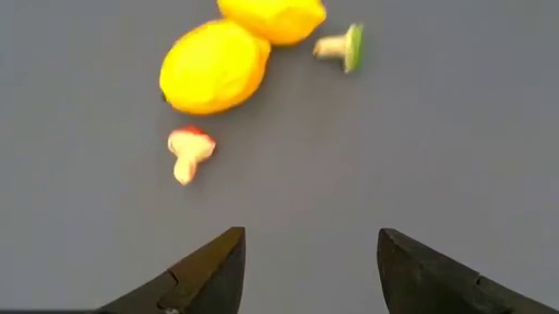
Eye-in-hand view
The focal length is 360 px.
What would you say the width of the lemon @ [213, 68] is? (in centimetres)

5cm

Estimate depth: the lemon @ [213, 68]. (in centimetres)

21cm

